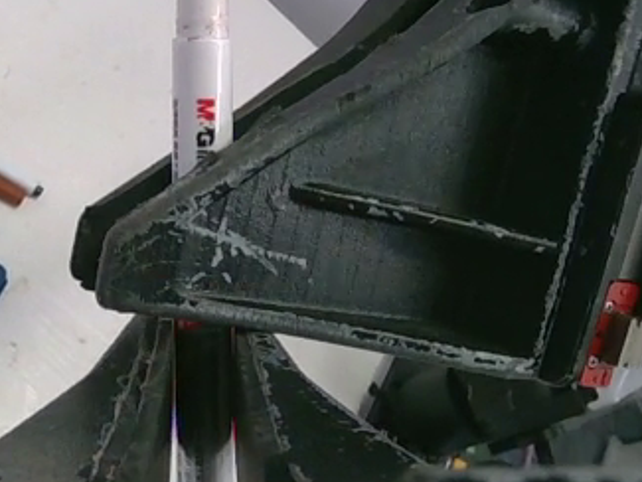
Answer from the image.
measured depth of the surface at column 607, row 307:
0.145 meters
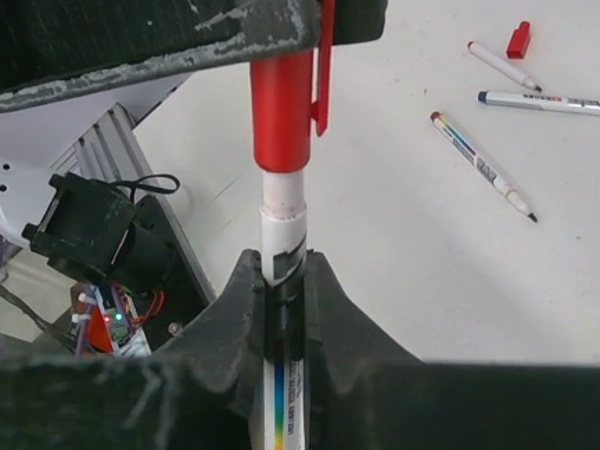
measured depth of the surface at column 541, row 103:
0.421 meters
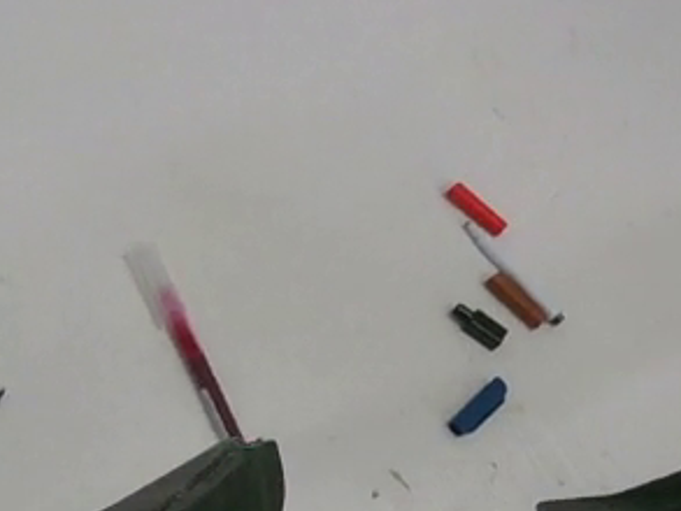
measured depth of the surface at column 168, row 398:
0.467 meters
